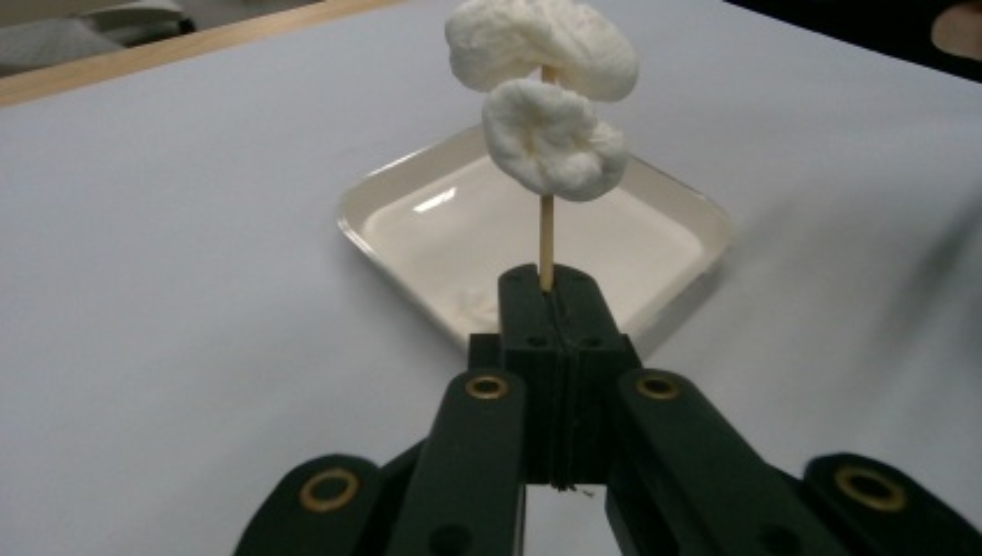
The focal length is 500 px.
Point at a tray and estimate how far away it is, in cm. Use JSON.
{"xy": [438, 214], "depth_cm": 26.2}
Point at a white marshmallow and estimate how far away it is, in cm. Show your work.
Position in the image: (557, 149)
Endpoints: (485, 108), (619, 175)
Span in the image = sqrt((619 - 485)**2 + (175 - 108)**2) = 150 px
Real span ~ 3.0 cm
Distance from the camera = focal length * real span / span in the image = 500 * 3.0 / 150 = 10.0 cm
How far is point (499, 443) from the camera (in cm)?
6.1
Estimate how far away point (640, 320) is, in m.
0.221
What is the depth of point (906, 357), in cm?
21.6
